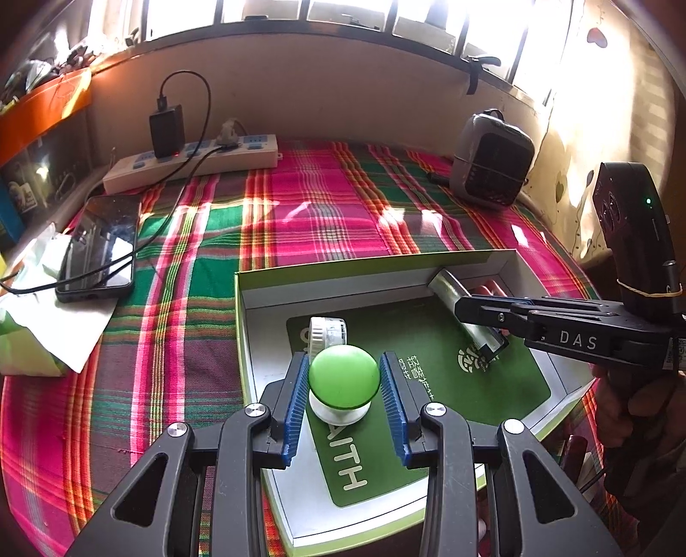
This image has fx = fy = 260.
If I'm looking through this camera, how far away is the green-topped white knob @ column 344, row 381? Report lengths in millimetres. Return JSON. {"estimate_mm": 116}
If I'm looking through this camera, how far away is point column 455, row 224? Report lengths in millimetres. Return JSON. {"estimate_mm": 281}
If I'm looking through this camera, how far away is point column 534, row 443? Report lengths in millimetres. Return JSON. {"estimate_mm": 53}
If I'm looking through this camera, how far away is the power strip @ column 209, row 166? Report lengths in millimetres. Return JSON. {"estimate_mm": 276}
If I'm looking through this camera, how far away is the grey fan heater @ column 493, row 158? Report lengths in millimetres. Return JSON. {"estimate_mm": 280}
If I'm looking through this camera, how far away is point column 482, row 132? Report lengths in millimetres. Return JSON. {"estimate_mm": 259}
